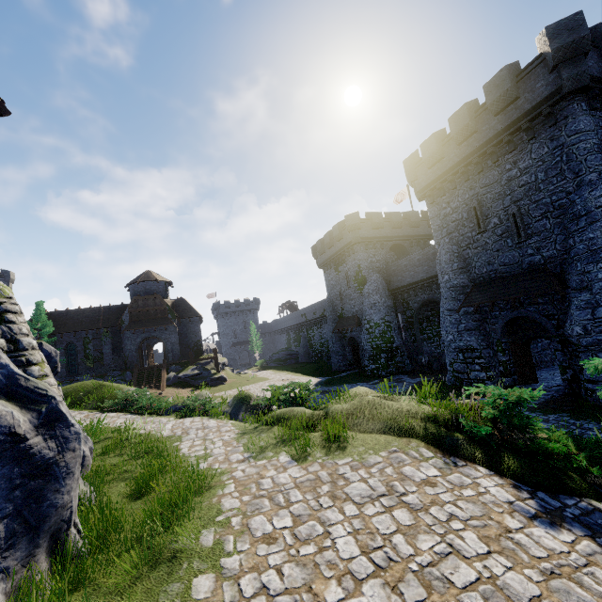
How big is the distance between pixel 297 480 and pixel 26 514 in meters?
3.83

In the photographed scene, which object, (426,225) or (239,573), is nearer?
(239,573)

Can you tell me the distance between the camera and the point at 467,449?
602cm

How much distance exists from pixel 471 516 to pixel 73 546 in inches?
211

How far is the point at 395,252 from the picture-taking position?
3603 centimetres

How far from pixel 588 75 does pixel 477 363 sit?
50.0ft

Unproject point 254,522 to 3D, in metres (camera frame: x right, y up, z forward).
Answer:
(-0.69, -3.31, 4.49)

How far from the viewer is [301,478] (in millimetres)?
5594

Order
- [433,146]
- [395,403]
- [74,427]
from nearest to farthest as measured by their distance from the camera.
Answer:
[74,427]
[395,403]
[433,146]

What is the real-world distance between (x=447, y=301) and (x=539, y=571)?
19297 mm

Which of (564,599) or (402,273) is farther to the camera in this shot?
(402,273)

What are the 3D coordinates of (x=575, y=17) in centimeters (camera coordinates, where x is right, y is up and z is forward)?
(1207, 1248, 1325)

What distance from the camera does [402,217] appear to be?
33594 millimetres

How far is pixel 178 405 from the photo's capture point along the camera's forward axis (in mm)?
14648

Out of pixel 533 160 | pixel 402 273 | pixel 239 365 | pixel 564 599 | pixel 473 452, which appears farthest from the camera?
pixel 239 365

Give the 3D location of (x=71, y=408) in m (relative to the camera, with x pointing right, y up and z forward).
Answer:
(-12.60, -5.93, 16.56)

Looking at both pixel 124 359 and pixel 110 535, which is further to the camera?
pixel 124 359

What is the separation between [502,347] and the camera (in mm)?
18344

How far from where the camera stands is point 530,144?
15719 mm

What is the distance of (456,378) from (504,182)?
12.4 m

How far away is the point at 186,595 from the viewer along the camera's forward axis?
10.9 ft

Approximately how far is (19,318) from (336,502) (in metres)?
8.91

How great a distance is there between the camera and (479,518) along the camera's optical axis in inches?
169
